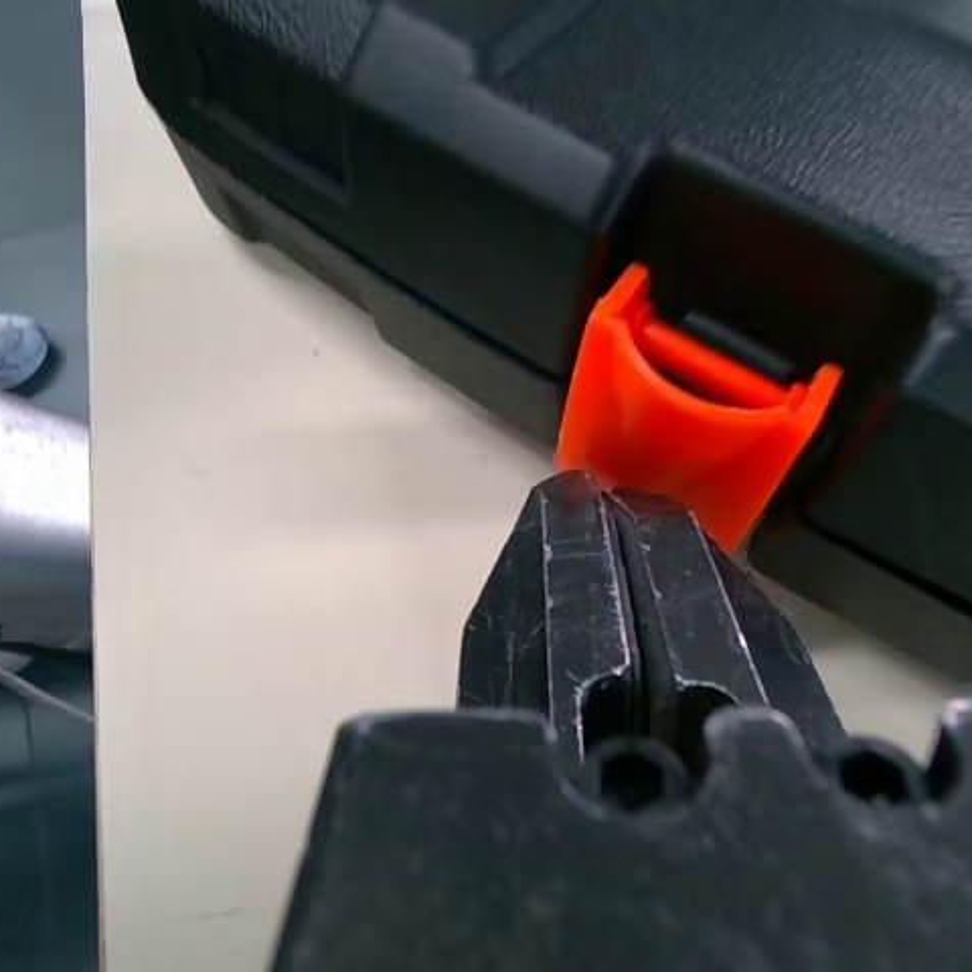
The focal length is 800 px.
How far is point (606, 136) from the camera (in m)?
0.095
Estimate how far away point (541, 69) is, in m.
0.100
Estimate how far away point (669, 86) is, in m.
0.100
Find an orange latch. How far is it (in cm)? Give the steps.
Position in the image: (671, 420)
Opposite edges: (579, 355), (791, 465)
Size in the image = √((791 - 579)² + (465 - 355)²) = 239 px
Actual size ≈ 2.9 cm
Depth = focal length × actual size / size in the image = 800 × 2.9 / 239 = 9.7 cm
